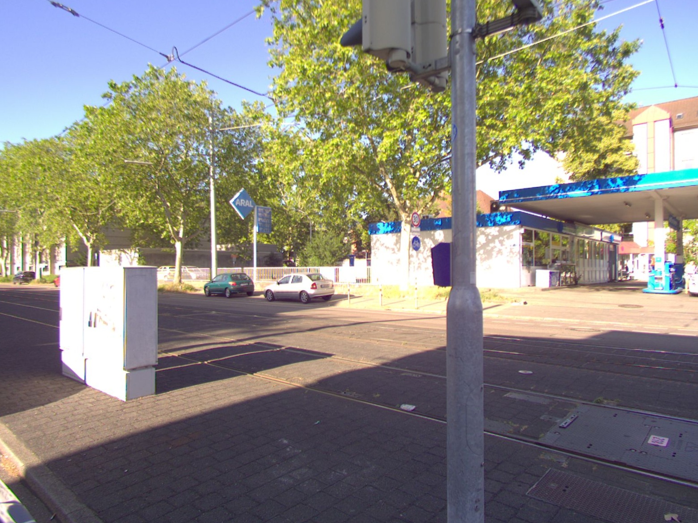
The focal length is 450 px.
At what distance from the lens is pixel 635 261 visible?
48.9m

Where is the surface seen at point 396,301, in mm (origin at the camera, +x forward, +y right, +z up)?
(20483, 2161, -1776)

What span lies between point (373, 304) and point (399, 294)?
2182 mm

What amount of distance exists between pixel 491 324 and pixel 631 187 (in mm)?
12365

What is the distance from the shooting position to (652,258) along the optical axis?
4969 centimetres

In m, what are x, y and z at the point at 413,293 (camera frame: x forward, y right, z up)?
(21.08, 3.01, -1.46)

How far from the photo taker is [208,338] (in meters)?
9.22

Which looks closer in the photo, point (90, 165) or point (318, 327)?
point (318, 327)

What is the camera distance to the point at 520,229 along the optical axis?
75.0 feet

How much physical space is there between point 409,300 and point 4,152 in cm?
5261

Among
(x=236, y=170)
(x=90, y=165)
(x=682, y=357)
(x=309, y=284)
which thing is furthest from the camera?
(x=236, y=170)

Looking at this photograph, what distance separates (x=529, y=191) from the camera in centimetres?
2233

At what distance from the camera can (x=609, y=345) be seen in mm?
7832

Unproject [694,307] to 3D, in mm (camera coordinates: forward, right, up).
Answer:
(15256, 11682, -1518)

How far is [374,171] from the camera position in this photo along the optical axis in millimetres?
22645

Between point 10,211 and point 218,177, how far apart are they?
43017mm

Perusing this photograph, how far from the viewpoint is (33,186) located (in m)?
41.2

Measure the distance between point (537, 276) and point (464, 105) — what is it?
2401cm

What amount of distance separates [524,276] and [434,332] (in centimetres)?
1531

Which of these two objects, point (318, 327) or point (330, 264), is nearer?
point (318, 327)

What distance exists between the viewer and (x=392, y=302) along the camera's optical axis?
20.1 m

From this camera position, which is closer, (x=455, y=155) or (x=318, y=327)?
(x=455, y=155)

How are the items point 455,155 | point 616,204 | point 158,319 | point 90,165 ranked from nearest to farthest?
point 455,155 < point 158,319 < point 616,204 < point 90,165
